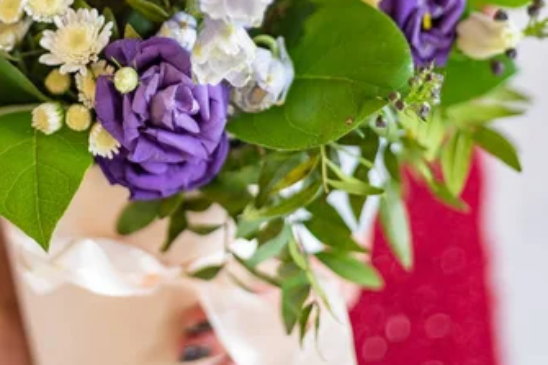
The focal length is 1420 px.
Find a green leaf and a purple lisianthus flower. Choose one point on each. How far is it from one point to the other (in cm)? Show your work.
Green leaf: pixel (331, 72), depth ≈ 54.0 cm
Purple lisianthus flower: pixel (161, 121), depth ≈ 49.9 cm
Difference in the image plane ≈ 6.7 cm
Depth difference = 54.0 - 49.9 = 4.1 cm
Distance = √(difference in the image plane² + depth difference²) = √(6.7² + 4.1²) = 7.9 cm
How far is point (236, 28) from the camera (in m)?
0.502
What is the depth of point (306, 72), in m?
0.550
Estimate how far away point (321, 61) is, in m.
0.545
